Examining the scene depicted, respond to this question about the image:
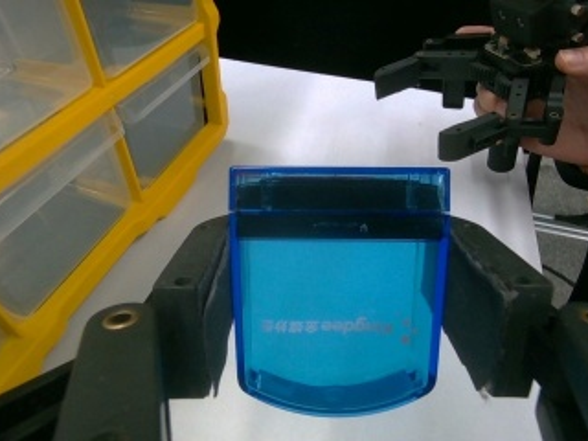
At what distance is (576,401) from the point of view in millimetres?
59

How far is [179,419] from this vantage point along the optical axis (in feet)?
0.741

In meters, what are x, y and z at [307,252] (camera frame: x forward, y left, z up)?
(0.081, -0.003, -0.006)

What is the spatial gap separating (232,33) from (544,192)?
1187 millimetres

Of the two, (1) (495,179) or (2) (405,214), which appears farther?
(1) (495,179)

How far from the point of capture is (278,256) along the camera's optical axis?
0.266 feet

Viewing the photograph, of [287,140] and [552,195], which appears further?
[552,195]

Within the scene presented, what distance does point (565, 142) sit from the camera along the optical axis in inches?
12.74

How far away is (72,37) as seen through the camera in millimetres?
216

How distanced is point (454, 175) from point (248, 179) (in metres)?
0.353

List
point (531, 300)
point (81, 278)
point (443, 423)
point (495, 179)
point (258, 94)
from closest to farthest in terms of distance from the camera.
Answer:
point (531, 300) < point (443, 423) < point (81, 278) < point (495, 179) < point (258, 94)

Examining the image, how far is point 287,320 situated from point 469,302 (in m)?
0.036

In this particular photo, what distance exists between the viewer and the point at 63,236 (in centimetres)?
25.3

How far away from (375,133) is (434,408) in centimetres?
28.6

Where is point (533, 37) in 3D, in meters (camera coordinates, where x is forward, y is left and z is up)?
(0.265, -0.161, 0.123)

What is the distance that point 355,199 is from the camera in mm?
81

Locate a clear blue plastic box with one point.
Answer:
(335, 285)

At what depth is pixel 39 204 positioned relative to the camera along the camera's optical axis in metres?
0.211
